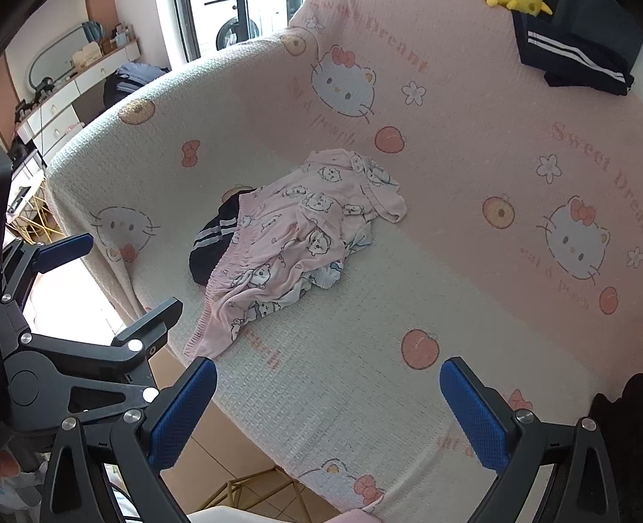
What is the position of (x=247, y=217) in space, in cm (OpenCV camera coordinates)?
(-10.9, -6.6, 38.7)

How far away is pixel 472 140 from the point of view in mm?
376

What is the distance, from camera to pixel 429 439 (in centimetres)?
25.8

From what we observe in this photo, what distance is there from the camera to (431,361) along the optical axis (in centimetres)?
31.2

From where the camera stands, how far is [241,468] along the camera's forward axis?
20.50 inches

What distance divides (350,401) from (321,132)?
49.0 cm

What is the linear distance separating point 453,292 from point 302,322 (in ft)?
0.724

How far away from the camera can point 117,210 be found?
31.7cm

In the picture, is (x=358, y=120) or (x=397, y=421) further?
(x=358, y=120)

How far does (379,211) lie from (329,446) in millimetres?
351

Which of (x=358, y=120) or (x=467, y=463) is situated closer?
(x=467, y=463)

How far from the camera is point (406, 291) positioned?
0.365m

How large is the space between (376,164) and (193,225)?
34.2 cm

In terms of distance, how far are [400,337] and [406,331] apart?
0.013 metres

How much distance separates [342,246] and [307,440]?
256 millimetres

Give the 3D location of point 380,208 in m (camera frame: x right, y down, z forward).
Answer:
(0.096, -0.088, 0.433)

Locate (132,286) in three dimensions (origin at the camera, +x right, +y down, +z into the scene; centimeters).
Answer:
(-30.8, 3.4, 36.1)

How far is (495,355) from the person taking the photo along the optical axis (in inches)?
11.96

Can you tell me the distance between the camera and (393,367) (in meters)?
0.311

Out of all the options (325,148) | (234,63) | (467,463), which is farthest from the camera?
(325,148)

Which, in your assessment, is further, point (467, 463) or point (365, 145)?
point (365, 145)

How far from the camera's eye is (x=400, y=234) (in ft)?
1.354

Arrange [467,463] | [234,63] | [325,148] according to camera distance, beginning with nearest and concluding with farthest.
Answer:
[467,463], [234,63], [325,148]
